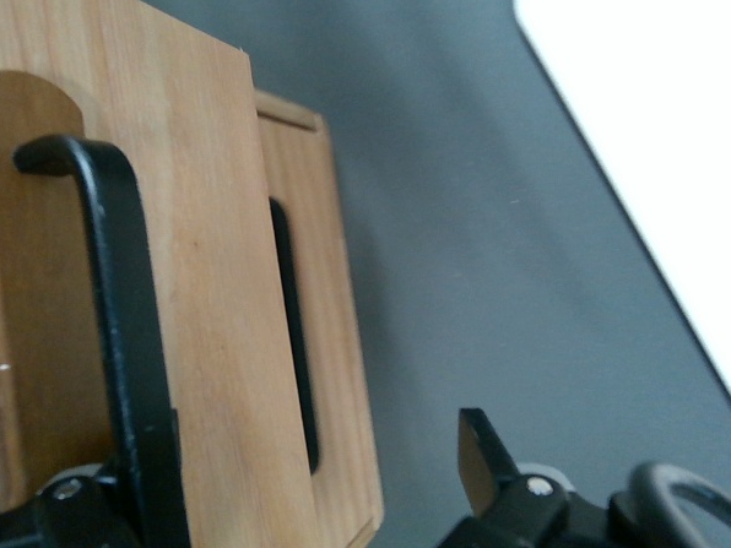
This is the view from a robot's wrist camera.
Tell me whether the spot at [20, 304] is left or right of the end effector. Answer in JSON.
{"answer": "left"}
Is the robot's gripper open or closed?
The gripper is open, with its two fingers spread apart.
Depth of the spot at [20, 304] from the viewer? (Unit: centimetres) Answer in JSON.
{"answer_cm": 12.6}
Find how much the spot at [20, 304] is above or below the end effector axis, per the wrist camera. (Unit: centimetres) Answer in JSON. Count up as positive.
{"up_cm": 4.3}
The handle at [118, 327], left of the hand or right of it? Answer in JSON.
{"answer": "left"}
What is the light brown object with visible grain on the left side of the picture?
It is a wooden box-like object.
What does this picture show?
A close-up view of a light wooden box-like object on a grey surface, with black gripper parts at the bottom and a bright white area at the upper right.
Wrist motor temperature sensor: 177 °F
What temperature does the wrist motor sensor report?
177 °F
